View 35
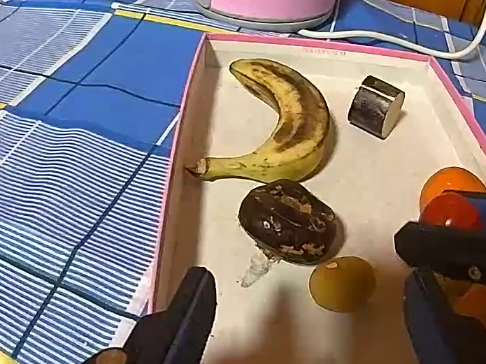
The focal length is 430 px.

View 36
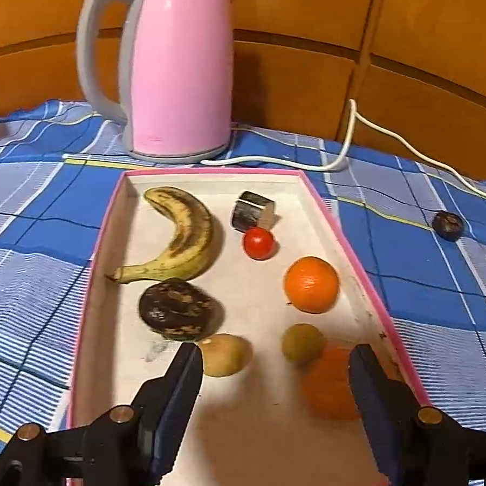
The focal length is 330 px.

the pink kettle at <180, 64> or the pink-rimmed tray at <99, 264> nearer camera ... the pink-rimmed tray
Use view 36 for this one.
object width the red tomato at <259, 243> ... 28 millimeters
